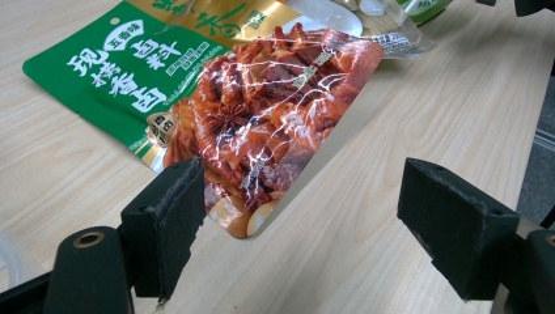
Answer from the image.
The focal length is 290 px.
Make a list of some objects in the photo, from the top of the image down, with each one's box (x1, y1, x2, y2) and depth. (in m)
green food packet: [24, 0, 384, 238]; 0.195 m
clear plastic bag: [284, 0, 436, 59]; 0.240 m
green package: [24, 0, 264, 171]; 0.222 m

